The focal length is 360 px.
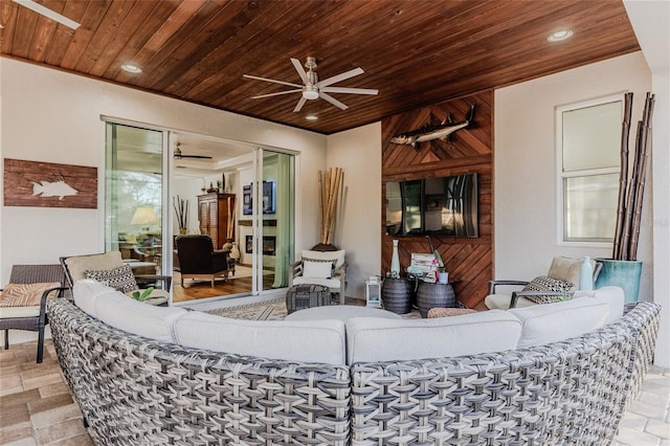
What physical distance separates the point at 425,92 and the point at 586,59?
167 centimetres

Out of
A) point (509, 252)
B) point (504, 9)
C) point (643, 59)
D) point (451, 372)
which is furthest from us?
point (509, 252)

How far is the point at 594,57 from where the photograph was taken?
3.59 metres

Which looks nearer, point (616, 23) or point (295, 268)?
point (616, 23)

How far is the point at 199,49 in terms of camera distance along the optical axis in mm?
3400

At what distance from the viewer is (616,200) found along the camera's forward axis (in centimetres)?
364

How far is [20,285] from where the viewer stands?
3361 mm

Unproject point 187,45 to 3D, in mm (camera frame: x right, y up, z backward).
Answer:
(-1350, 1629, -3311)

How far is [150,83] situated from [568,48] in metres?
4.47

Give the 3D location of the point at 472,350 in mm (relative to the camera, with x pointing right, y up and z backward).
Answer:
(442, -408, -1157)

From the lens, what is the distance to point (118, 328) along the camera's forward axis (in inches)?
57.2

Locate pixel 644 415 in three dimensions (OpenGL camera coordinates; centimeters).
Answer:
(188, -117, -220)

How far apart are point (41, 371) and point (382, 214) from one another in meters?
4.36

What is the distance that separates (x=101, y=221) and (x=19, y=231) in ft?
2.37

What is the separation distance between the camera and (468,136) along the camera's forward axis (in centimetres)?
465

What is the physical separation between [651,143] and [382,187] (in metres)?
3.21

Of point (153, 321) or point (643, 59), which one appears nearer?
point (153, 321)

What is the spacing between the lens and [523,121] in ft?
13.8

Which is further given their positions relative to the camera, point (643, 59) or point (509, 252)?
point (509, 252)

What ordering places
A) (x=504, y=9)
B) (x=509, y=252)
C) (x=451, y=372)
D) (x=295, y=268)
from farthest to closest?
(x=295, y=268) > (x=509, y=252) > (x=504, y=9) > (x=451, y=372)

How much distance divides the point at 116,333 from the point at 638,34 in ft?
11.7

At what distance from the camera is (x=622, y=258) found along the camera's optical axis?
321 centimetres

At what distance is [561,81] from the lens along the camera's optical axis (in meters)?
3.91
